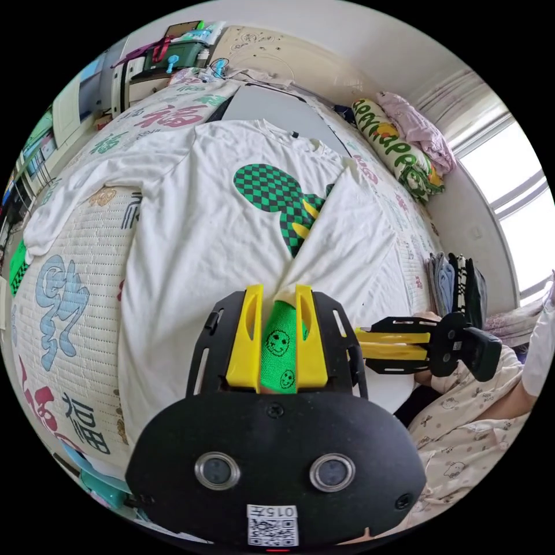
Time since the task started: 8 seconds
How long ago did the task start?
8 seconds ago
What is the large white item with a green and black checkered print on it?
A long-sleeved shirt
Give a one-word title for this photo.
Laundry
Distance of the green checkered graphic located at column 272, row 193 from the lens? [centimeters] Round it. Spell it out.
thirty-one centimetres
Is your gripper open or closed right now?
The gripper is closed on the white shirt's green-printed sleeve.
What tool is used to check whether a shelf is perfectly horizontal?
A spirit level
